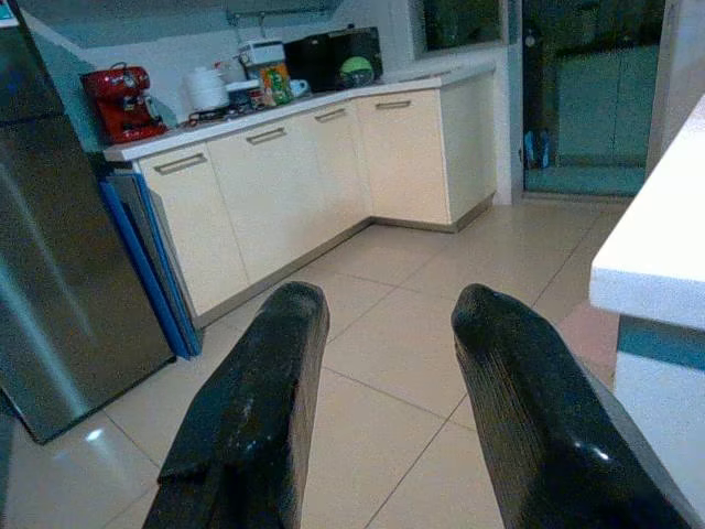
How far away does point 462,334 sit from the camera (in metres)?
0.098

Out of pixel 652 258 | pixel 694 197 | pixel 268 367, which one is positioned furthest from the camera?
pixel 694 197

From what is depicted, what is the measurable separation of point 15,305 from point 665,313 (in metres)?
1.307

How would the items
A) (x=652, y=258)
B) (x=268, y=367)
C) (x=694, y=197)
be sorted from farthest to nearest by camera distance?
(x=694, y=197), (x=652, y=258), (x=268, y=367)

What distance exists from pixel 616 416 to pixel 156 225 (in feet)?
4.509

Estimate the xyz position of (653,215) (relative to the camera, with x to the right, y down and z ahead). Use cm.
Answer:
(23.6, -4.1, 34.6)

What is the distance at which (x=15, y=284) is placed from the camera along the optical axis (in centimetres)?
108.0

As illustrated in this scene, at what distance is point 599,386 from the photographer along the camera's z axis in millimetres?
67

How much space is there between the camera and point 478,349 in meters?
0.086

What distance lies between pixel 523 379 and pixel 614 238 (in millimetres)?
303

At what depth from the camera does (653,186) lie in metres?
0.401

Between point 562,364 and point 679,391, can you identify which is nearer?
point 562,364

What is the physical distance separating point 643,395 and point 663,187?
190 millimetres

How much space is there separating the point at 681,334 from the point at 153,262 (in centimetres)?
129.6

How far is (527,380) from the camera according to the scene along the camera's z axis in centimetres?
6.6

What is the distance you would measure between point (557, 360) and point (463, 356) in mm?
32

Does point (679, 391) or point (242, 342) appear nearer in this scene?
point (242, 342)

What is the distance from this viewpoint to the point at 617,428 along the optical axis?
0.062 meters

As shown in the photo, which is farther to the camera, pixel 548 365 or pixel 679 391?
pixel 679 391

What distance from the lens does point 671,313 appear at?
0.275m

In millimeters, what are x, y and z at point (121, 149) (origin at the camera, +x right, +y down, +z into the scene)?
(-668, -338, 1273)

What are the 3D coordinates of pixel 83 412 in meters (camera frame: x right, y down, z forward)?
(-0.757, 0.407, 1.240)

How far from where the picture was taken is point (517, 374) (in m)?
0.069
